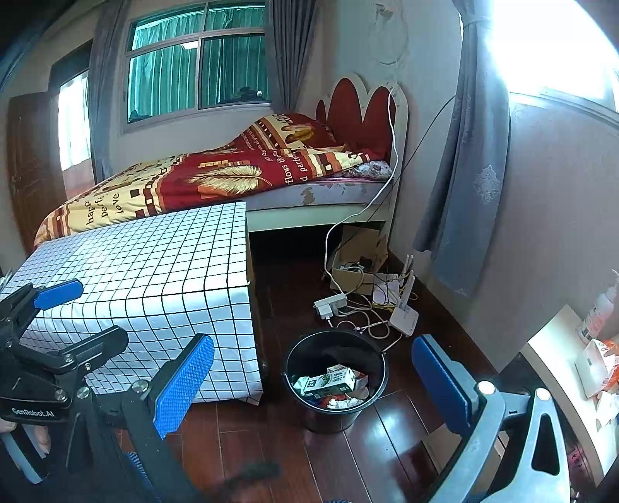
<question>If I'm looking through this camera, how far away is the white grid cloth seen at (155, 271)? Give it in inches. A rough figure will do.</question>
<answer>In camera coordinates, the white grid cloth seen at (155, 271) has a depth of 18in.</answer>
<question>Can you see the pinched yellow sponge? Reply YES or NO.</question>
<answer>NO</answer>
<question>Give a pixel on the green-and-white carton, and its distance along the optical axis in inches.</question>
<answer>(333, 381), 21in</answer>
